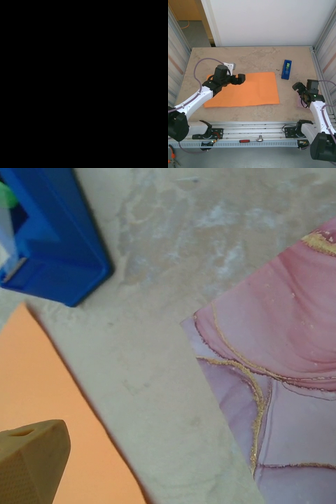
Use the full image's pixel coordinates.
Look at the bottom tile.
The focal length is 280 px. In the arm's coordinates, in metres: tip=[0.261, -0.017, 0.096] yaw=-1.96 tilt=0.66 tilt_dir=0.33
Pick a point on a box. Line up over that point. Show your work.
Box: pixel (332, 329)
Spot straight below the gripper: (240, 411)
Error right in the picture: about 0.037 m
Error up in the picture: about 0.036 m
Picture right, in the arm's axes = (cos(yaw), sin(yaw)) = (cos(-1.96), sin(-1.96)) = (-0.379, -0.925)
Picture up, in the arm's axes = (-sin(yaw), cos(yaw)) = (0.925, -0.379)
Move = error right * picture right + error up * picture up = 0.037 * (-0.379, -0.925) + 0.036 * (0.925, -0.379) = (0.019, -0.048) m
New position = tip + move = (0.261, -0.017) + (0.019, -0.048) = (0.280, -0.065) m
Distance to move = sqrt(0.019^2 + (-0.048)^2) = 0.052 m
Lined up before the move (within 0.02 m)? 0.052 >= 0.02, so no
